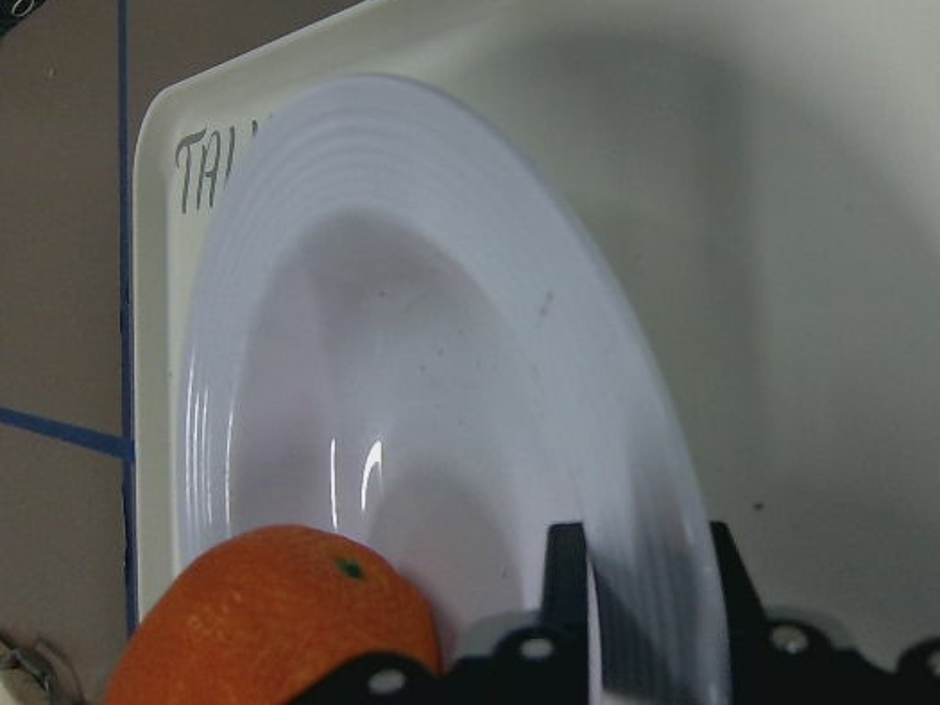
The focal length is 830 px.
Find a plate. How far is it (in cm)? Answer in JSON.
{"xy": [419, 369], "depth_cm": 21.2}
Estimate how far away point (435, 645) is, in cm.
19.9
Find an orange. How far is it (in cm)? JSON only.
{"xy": [283, 602], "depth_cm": 16.8}
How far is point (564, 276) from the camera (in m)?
0.135
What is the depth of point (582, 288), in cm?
13.3
